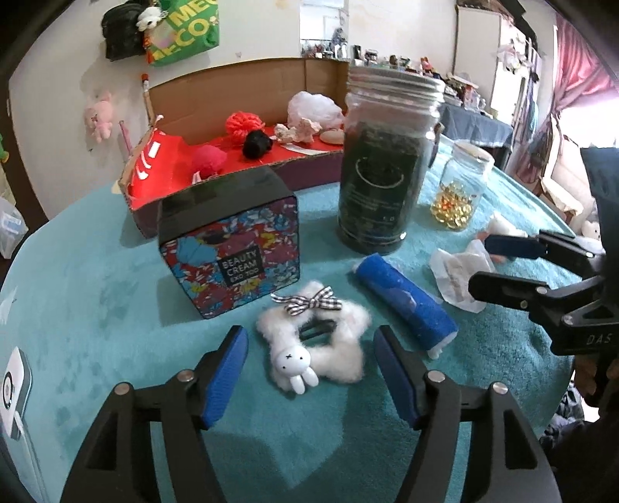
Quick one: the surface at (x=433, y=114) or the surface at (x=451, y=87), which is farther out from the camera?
The surface at (x=451, y=87).
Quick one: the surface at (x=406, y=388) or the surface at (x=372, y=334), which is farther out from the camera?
The surface at (x=372, y=334).
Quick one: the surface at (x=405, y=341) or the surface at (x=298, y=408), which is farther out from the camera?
The surface at (x=405, y=341).
